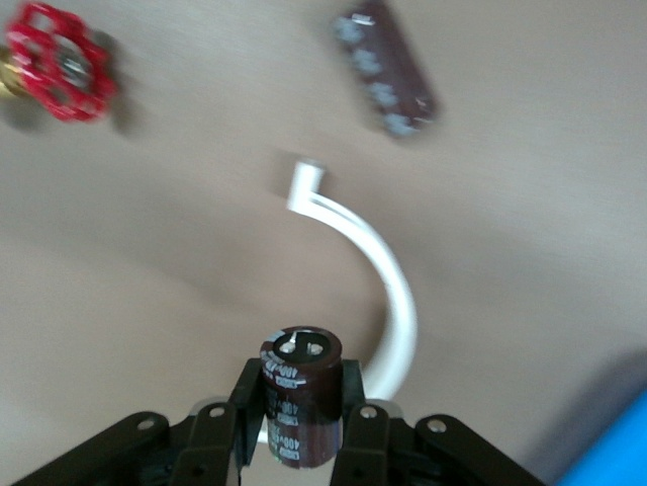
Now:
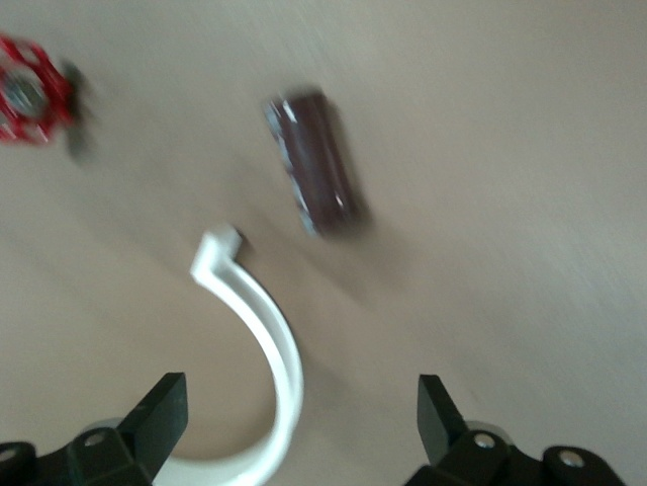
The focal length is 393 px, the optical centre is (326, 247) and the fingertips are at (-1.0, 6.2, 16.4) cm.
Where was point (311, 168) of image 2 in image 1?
[392, 70]
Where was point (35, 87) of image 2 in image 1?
[80, 57]
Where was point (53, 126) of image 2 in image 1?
[102, 97]
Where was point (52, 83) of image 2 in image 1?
[91, 52]
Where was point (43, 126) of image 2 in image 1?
[95, 97]
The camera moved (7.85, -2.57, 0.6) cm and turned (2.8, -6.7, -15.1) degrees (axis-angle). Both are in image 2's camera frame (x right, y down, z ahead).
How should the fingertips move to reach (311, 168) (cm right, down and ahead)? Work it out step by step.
Match in image 1: (392, 70)
Lens distortion: small
With the camera's turn undone = (392, 70) rotated by (-2.8, 6.7, 15.1) degrees = (481, 116)
Disparity in x = 481 − 311 = 170 px
Pixels from centre = 481 − 326 = 155 px
Depth = (focal length × move right − pixels from centre × move ahead) / disparity = (393 × 7.85 − 155 × 0.6) / 170 = (3085.05 − 93) / 170 = 2992.05 / 170 = 17.6 cm
Right of the camera = (x − centre x) × depth / focal length = (311 − 326) × 17.6 / 393 = -0.7 cm
Down from the camera = (y − centre y) × depth / focal length = (168 − 247) × 17.6 / 393 = -3.5 cm
From the fingertips = (right, down, depth) − fingertips = (-0.7, -3.5, 17.6) − (-1.0, 6.2, 16.4) = (0.3, -9.7, 1.2) cm
Between the fingers? no
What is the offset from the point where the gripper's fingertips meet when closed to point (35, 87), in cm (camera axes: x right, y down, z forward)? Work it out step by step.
Match in image 1: (80, 57)
Lens distortion: small
With the camera's turn undone = (80, 57) rotated by (-2.8, 6.7, 15.1) degrees = (194, 43)
Disparity in x = 194 − 35 = 159 px
Pixels from centre = 194 − 326 = -132 px
Depth = (focal length × move right − pixels from centre × move ahead) / disparity = (393 × 7.85 − (-132) × 0.6) / 159 = (3085.05 − (-79.2)) / 159 = 3164.25 / 159 = 19.9 cm
Right of the camera ≈ -14.9 cm
Down from the camera ≈ -8.2 cm
From the fingertips = (right, down, depth) − fingertips = (-14.9, -8.2, 19.9) − (-1.0, 6.2, 16.4) = (-13.9, -14.4, 3.5) cm
Between the fingers? no
